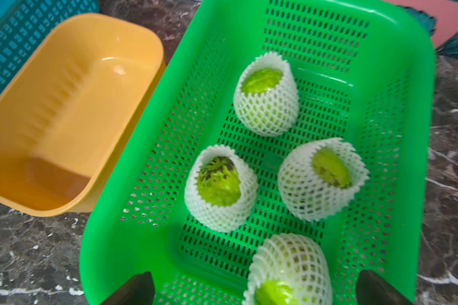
Prompt: From where the fingers are now, what move reaches the green basket at (x=357, y=49)? Give all three directions.
Response: Right by 14.0 cm / up by 9.1 cm / forward by 25.6 cm.

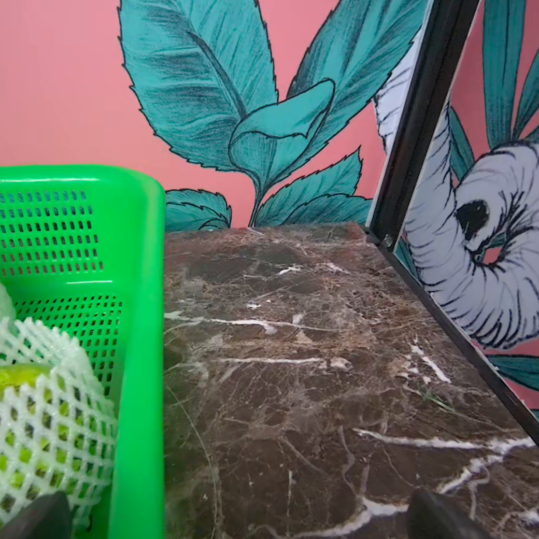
Prompt: From where the fingers are now, what move reaches the green basket at (x=66, y=227)? Give all three directions.
Response: Left by 15.2 cm / up by 1.3 cm / forward by 25.0 cm.

